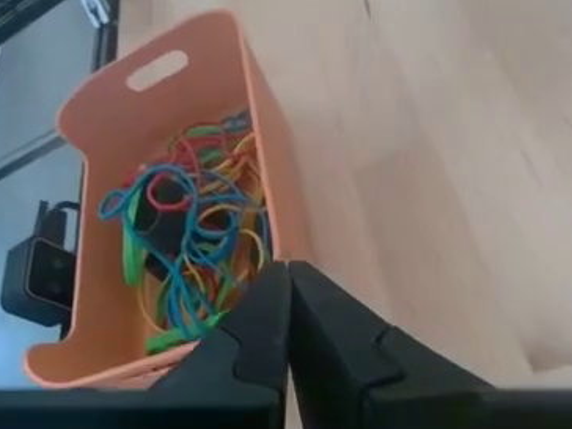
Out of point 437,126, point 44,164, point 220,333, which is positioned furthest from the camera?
point 44,164

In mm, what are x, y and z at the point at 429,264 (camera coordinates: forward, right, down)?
(253, 68, 24)

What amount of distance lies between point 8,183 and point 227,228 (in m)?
2.158

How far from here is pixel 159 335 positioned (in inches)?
11.00

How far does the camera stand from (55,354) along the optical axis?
248 mm

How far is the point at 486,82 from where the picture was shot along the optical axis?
0.285 metres

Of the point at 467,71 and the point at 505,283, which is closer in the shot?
the point at 505,283

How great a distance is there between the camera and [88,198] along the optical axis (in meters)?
0.317

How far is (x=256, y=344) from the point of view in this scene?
70mm

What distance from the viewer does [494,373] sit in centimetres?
21.9

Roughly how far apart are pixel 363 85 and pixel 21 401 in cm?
31.1

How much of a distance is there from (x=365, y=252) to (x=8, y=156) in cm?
234.2

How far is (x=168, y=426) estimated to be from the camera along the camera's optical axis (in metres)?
0.034

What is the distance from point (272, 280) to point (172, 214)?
18.8cm

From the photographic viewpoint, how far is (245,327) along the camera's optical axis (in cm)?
7.5

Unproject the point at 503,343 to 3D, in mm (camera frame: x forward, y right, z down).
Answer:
(223, 90, 54)

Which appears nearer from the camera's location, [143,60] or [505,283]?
[505,283]

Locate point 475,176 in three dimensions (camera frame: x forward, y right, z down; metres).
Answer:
(0.263, 0.093, -0.019)

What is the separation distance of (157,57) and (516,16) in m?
0.212

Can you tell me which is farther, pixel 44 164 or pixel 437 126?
pixel 44 164

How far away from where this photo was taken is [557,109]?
0.856 ft

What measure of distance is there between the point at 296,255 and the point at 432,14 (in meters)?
0.193

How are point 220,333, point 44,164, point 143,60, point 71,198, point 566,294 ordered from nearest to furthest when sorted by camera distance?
point 220,333 < point 566,294 < point 143,60 < point 71,198 < point 44,164
